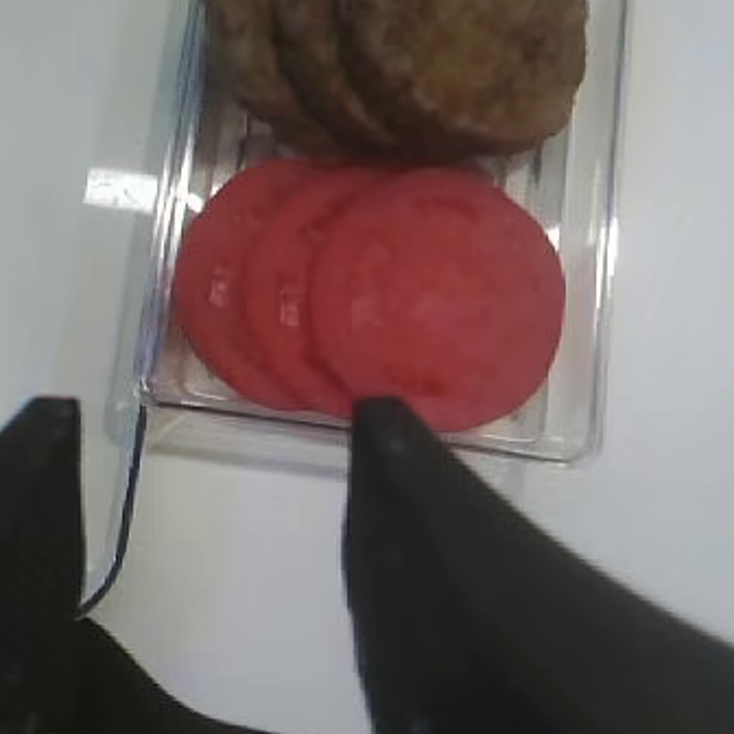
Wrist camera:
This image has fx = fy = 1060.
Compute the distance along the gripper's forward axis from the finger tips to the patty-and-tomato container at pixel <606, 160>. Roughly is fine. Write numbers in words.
twenty-four centimetres
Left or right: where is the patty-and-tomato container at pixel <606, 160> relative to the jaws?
right
